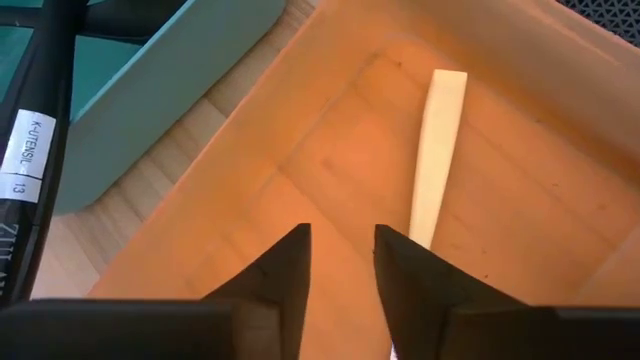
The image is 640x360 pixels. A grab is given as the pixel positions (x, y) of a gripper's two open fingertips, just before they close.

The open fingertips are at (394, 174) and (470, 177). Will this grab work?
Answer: Yes

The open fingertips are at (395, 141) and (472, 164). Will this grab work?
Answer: Yes

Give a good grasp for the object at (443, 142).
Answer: [[395, 151], [471, 163]]

